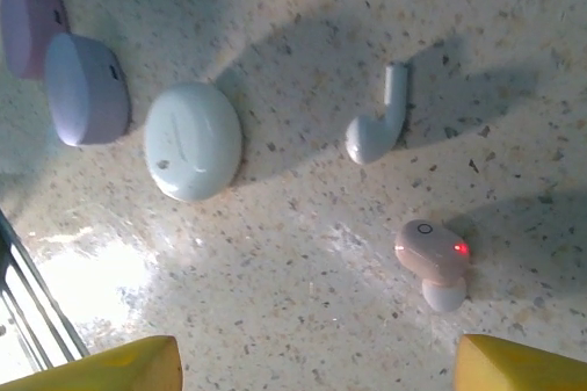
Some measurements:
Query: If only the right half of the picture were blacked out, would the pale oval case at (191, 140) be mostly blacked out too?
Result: no
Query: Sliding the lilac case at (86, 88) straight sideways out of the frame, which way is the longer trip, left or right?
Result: right
